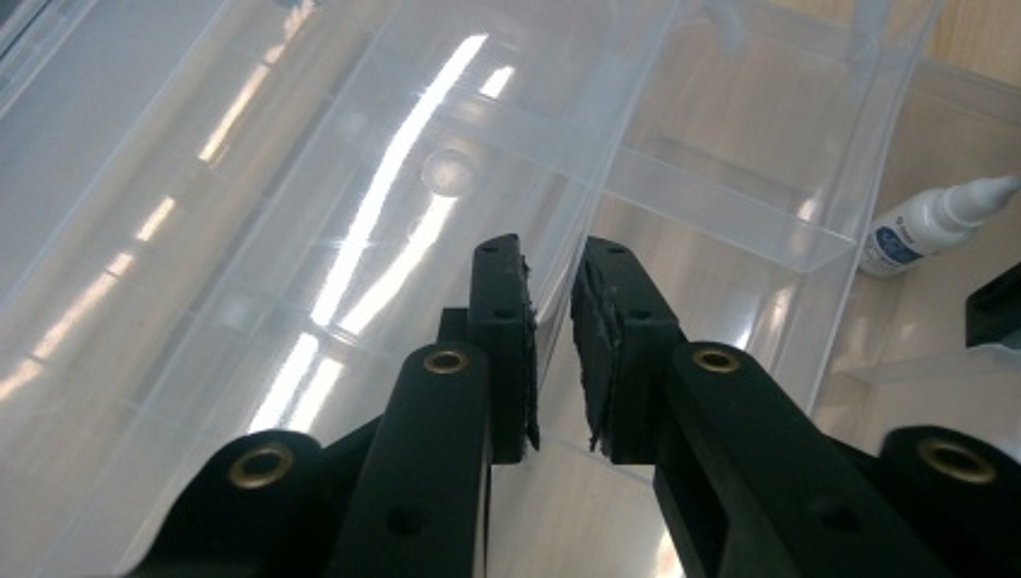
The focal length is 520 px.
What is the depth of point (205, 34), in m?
0.334
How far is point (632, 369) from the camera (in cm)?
8.0
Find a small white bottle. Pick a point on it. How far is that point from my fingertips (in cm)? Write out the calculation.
Where the fingertips would meet: pixel (554, 323), depth ≈ 11.4 cm
Small white bottle: pixel (930, 222), depth ≈ 23.8 cm
Ahead = object depth - fingertip depth = 23.8 - 11.4 = 12.4 cm
Right of the fingertips ≈ 18.3 cm
Down from the fingertips ≈ -3.8 cm
Total distance = √(ahead² + right² + down²) = √(12.4² + 18.3² + (-3.8)²) = 22.4 cm
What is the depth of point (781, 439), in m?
0.058
